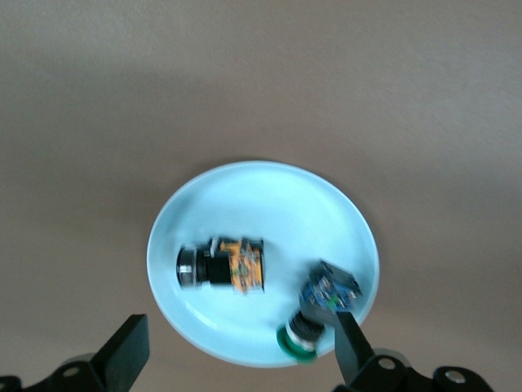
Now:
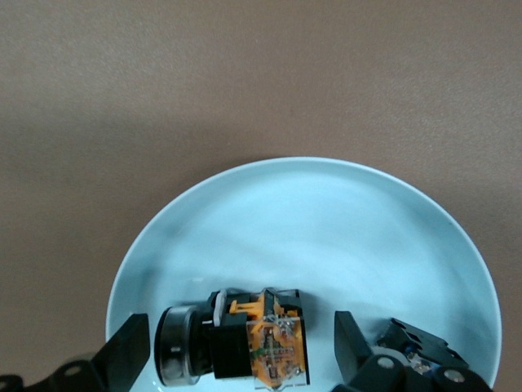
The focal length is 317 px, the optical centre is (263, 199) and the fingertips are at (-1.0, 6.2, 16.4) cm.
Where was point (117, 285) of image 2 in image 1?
[154, 229]
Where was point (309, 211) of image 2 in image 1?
[271, 192]
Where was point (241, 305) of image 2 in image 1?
[227, 245]
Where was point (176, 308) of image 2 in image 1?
[188, 245]
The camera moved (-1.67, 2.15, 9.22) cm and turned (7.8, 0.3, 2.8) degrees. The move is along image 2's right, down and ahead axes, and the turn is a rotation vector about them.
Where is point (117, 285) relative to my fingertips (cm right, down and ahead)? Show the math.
Match in image 1: (154, 229)
Lens distortion: small
Corrected for the turn = (154, 229) rotated by (-7.8, -0.3, -2.8) degrees = (152, 279)
Parallax in x = 152 − 117 = 35 px
Pixels from centre = 152 − 263 = -111 px
Depth = (focal length × move right − pixels from centre × move ahead) / parallax = (317 × (-1.67) − (-111) × 9.22) / 35 = (-529.39 − (-1023.42)) / 35 = 494.03 / 35 = 14.1 cm
Right of the camera = (x − centre x) × depth / focal length = (117 − 263) × 14.1 / 317 = -6.5 cm
Down from the camera = (y − centre y) × depth / focal length = (285 − 199) × 14.1 / 317 = 3.8 cm
From the fingertips = (right, down, depth) − fingertips = (-6.5, 3.8, 14.1) − (-1.0, 6.2, 16.4) = (-5.5, -2.4, -2.3) cm
Between the fingers? no
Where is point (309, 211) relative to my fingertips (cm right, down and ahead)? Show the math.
Match in image 1: (271, 192)
Lens distortion: small
Corrected for the turn = (271, 192) rotated by (-7.8, -0.3, -2.8) degrees = (270, 235)
Parallax in x = 270 − 309 = -39 px
Pixels from centre = 270 − 263 = 7 px
Depth = (focal length × move right − pixels from centre × move ahead) / parallax = (317 × (-1.67) − 7 × 9.22) / (-39) = (-529.39 − 64.54) / (-39) = -593.93 / (-39) = 15.2 cm
Right of the camera = (x − centre x) × depth / focal length = (309 − 263) × 15.2 / 317 = 2.2 cm
Down from the camera = (y − centre y) × depth / focal length = (211 − 199) × 15.2 / 317 = 0.6 cm
From the fingertips = (right, down, depth) − fingertips = (2.2, 0.6, 15.2) − (-1.0, 6.2, 16.4) = (3.2, -5.6, -1.2) cm
Between the fingers? no
